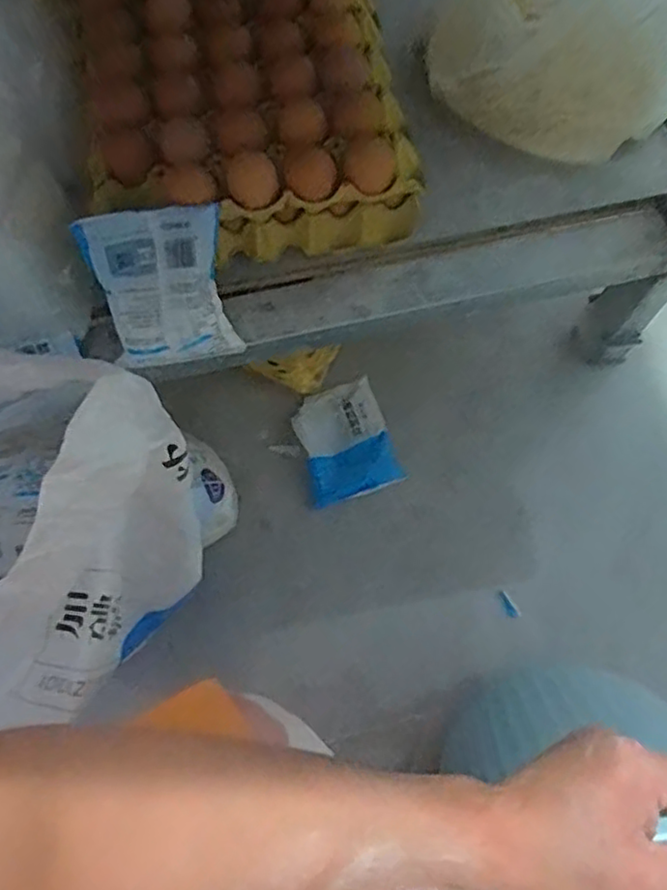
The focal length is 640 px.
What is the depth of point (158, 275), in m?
0.53
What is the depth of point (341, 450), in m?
0.77
